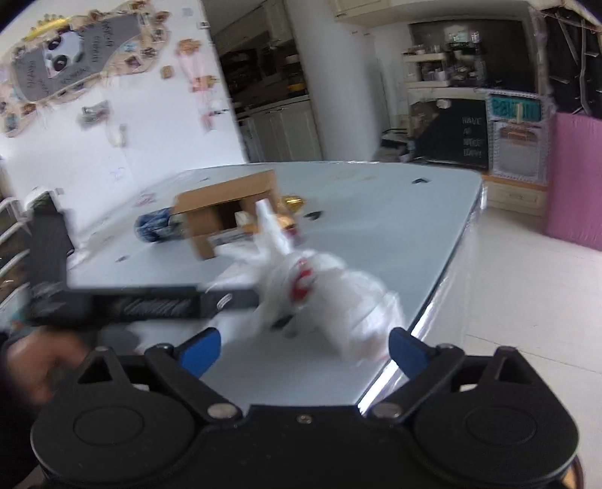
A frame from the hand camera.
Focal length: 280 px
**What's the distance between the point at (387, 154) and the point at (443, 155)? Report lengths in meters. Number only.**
0.537

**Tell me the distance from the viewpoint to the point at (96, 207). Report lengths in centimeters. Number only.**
93.1

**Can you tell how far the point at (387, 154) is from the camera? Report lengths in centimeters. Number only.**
219.2

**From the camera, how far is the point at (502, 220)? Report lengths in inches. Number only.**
59.4

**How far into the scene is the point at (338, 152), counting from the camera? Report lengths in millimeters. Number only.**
2309

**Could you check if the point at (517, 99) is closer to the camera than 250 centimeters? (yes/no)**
Yes.

